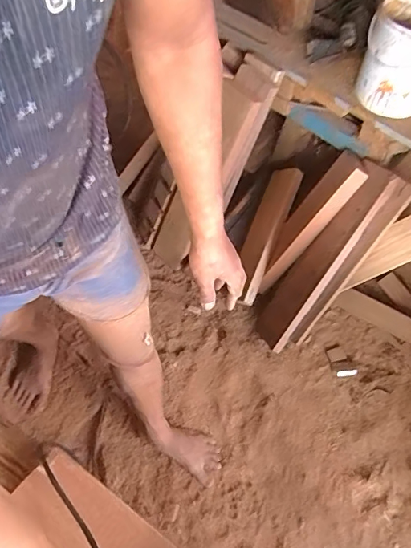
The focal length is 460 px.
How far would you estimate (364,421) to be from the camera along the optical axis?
1.28 metres

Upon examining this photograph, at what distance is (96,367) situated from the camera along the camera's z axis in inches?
53.10

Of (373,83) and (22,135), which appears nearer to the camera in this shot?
(22,135)

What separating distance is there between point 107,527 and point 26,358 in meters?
0.91

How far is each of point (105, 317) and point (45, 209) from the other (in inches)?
13.11

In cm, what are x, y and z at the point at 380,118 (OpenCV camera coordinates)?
(41.8, -37.1, 111.0)

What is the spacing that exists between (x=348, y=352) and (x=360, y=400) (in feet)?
0.49

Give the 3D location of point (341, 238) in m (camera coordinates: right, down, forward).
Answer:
(0.381, -0.097, 1.281)

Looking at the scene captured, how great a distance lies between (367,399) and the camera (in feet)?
4.29

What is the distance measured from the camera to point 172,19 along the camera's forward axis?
40.9 centimetres

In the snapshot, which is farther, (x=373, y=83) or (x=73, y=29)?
(x=373, y=83)

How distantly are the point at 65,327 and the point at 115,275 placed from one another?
2.495 feet

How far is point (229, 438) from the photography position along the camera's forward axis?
124.9 centimetres

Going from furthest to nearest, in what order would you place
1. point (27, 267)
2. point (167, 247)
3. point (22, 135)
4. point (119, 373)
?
point (167, 247) → point (119, 373) → point (27, 267) → point (22, 135)

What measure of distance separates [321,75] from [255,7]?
27.7cm

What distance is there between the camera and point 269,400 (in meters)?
1.29

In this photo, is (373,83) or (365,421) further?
(365,421)

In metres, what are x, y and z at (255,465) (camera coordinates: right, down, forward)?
(0.137, 0.525, 1.219)

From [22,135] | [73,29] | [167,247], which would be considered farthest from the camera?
[167,247]

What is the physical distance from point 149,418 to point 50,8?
1.01 metres

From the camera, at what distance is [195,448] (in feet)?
4.02

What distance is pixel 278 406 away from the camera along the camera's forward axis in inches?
50.35

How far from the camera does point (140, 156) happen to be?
1.45 meters
